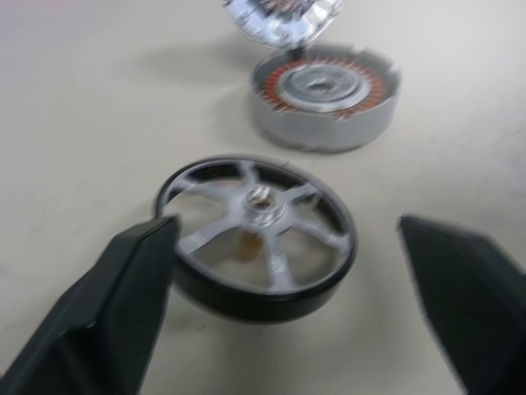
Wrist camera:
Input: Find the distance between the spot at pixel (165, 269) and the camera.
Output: 87 millimetres
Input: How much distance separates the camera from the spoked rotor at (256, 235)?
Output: 119 millimetres
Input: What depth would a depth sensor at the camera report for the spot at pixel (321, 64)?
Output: 213 millimetres
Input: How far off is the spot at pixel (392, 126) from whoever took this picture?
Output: 201 millimetres
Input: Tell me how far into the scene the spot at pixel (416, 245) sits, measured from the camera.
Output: 92 millimetres
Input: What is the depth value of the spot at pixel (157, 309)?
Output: 81 millimetres
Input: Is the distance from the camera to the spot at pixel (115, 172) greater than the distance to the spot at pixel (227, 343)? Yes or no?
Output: yes
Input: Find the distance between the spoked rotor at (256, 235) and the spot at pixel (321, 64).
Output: 145 millimetres
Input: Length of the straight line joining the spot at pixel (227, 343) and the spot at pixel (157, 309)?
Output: 40 millimetres
